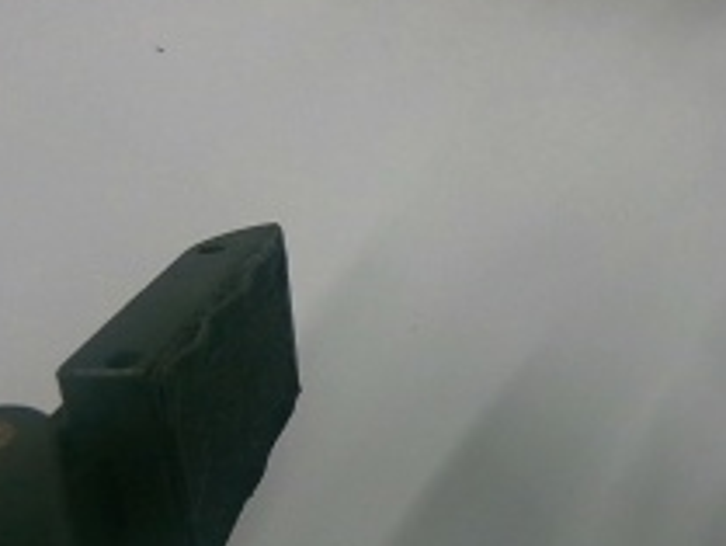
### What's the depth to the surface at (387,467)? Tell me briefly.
Roughly 12.9 centimeters.

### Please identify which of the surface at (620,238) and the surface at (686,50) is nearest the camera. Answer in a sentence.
The nearer one is the surface at (620,238).

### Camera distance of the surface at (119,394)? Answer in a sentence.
The camera is 6.9 centimeters from the surface at (119,394).

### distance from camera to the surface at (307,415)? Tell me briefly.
Close to 13.9 centimeters.

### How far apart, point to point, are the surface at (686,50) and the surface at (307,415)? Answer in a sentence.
The distance is about 11.9 centimeters.

